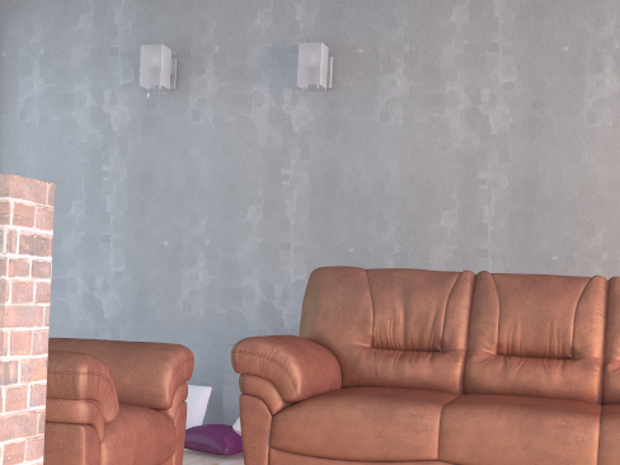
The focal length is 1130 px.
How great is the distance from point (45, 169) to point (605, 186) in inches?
122

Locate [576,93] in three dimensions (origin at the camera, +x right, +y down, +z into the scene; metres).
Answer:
(1.33, -0.69, 5.72)

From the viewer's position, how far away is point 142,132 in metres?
6.31

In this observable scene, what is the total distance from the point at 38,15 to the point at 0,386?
4.50 metres

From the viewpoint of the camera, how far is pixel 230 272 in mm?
6126

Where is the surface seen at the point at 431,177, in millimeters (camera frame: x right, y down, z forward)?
(628, -283, 5878)

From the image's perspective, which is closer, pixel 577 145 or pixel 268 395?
pixel 268 395

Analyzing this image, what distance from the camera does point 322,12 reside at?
6.09 metres

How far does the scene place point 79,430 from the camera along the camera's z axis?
3246 mm

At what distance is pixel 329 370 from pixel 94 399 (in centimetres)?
150

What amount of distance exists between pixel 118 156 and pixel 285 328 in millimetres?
1358

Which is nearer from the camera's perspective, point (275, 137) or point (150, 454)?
point (150, 454)

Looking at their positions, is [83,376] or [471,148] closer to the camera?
[83,376]

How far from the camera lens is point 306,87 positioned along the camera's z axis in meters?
6.03

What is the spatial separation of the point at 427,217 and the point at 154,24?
188 cm

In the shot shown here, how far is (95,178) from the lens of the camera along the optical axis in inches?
251

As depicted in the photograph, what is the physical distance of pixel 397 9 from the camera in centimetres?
598

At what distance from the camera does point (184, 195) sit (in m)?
6.22

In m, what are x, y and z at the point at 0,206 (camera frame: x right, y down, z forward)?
(-0.66, -0.05, 2.42)

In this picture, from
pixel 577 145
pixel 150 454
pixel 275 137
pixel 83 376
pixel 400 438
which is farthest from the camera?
pixel 275 137

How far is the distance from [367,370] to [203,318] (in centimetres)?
165

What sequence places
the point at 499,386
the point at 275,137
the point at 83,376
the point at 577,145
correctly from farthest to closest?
1. the point at 275,137
2. the point at 577,145
3. the point at 499,386
4. the point at 83,376

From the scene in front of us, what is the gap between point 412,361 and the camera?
470 cm
